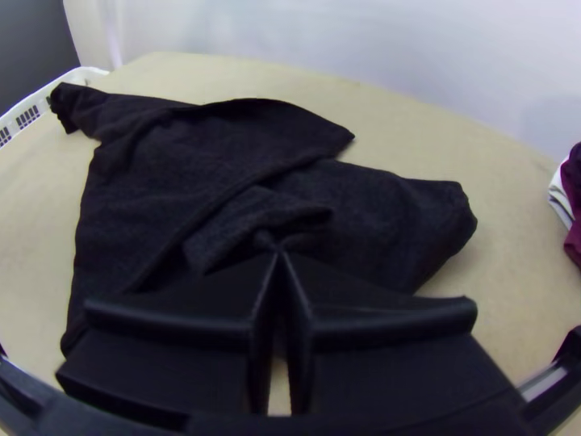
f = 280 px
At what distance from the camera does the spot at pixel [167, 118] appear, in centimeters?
26.7cm
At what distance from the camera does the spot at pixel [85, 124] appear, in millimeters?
313mm
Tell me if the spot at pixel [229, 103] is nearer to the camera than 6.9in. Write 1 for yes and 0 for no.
0
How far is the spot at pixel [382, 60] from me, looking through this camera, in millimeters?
393mm
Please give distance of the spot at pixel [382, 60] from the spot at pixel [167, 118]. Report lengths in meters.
0.354m
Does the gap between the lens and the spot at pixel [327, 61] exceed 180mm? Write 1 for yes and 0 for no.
1
